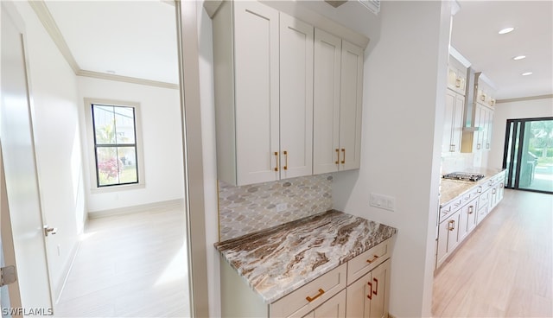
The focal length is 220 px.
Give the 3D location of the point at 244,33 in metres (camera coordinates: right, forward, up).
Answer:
(-0.18, 1.26, 0.72)

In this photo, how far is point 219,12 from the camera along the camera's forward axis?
1349mm

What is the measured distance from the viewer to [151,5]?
217 cm

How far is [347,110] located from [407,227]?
3.53ft

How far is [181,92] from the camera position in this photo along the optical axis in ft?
4.57

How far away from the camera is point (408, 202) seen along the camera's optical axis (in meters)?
1.77

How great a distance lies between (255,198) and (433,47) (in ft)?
5.59

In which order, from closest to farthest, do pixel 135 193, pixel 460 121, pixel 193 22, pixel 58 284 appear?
pixel 193 22, pixel 58 284, pixel 460 121, pixel 135 193

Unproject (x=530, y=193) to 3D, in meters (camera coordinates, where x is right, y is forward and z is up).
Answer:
(7.24, 6.29, -1.00)

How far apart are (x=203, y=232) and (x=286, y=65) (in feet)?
4.08

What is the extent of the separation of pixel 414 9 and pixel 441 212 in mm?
2009

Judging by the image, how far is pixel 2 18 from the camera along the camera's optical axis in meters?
1.14

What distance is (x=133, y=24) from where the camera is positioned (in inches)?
98.6

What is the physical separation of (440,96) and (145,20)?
295cm

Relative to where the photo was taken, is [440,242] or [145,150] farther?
[145,150]

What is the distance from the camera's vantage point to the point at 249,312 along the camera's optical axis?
4.26 ft

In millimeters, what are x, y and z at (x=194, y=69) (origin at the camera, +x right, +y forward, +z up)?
(-514, 1389, 562)

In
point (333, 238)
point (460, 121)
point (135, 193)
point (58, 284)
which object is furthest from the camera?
point (135, 193)

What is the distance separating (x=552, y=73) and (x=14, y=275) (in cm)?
741

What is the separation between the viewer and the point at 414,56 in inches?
65.9

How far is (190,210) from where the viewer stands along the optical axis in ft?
4.69

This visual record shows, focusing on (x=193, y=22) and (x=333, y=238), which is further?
(x=333, y=238)

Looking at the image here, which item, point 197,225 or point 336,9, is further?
point 336,9
